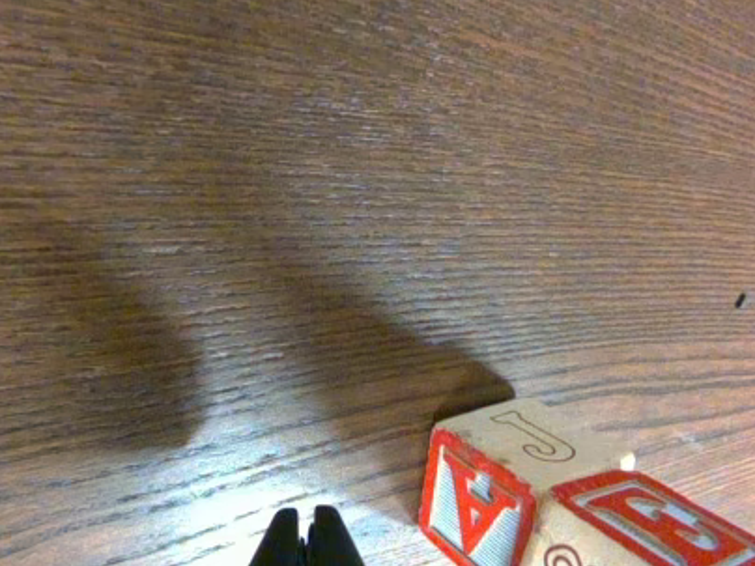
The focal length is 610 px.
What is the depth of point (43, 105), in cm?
8.0
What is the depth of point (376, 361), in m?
0.123
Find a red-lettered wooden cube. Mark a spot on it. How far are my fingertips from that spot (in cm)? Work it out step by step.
Where the fingertips would meet: pixel (306, 539), depth ≈ 9.5 cm
Red-lettered wooden cube: pixel (507, 452), depth ≈ 11.9 cm
Forward = object depth - fingertip depth = 11.9 - 9.5 = 2.4 cm
Right of the fingertips ≈ 3.9 cm
Down from the fingertips ≈ -0.8 cm
Distance = sqrt(forward^2 + right^2 + down^2) = sqrt(2.4^2 + 3.9^2 + (-0.8)^2) = 4.6 cm
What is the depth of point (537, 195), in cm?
13.4
